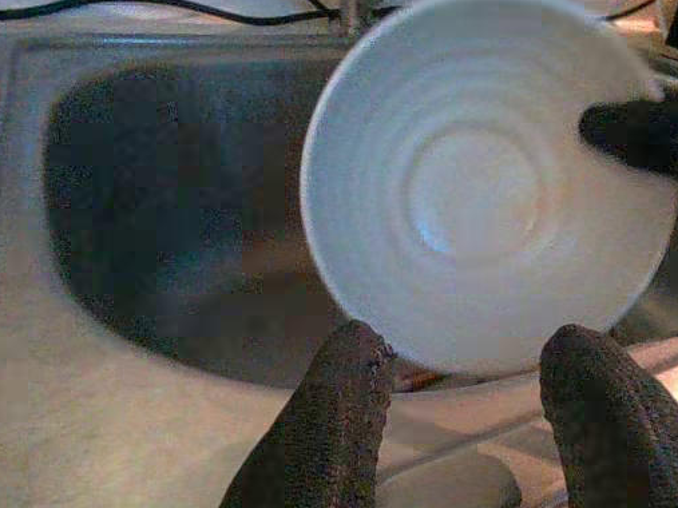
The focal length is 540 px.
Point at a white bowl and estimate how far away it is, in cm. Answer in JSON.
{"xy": [471, 229], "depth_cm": 26.2}
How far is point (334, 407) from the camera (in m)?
0.074
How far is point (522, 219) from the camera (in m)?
0.262
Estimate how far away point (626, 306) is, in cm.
23.8
